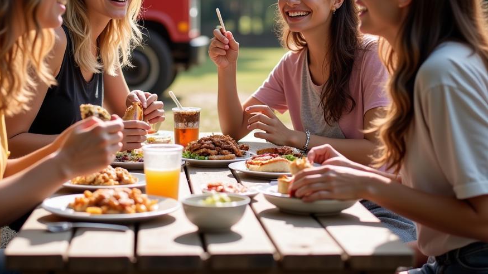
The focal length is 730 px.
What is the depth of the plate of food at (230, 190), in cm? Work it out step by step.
Opposite edges: (205, 186), (258, 192)
Real size ≈ 16.3 cm
Size in the image = √((258 − 205)² + (192 − 186)²) = 53 px
Depth = focal length × real size / size in the image = 730 × 16.3 / 53 = 224.5 cm
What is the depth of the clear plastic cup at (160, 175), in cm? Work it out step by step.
Opposite edges: (162, 144), (162, 197)
Real size ≈ 15.9 cm
Size in the image = 197 − 144 = 53 px
Depth = focal length × real size / size in the image = 730 × 15.9 / 53 = 219.0 cm
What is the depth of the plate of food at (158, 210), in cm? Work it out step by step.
Opposite edges: (41, 207), (175, 210)
Real size ≈ 36.1 cm
Size in the image = √((175 − 41)² + (210 − 207)²) = 134 px
Depth = focal length × real size / size in the image = 730 × 36.1 / 134 = 196.7 cm
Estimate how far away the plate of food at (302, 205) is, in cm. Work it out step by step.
Opposite edges: (262, 190), (351, 207)
Real size ≈ 25.0 cm
Size in the image = √((351 − 262)² + (207 − 190)²) = 91 px
Depth = focal length × real size / size in the image = 730 × 25.0 / 91 = 200.5 cm
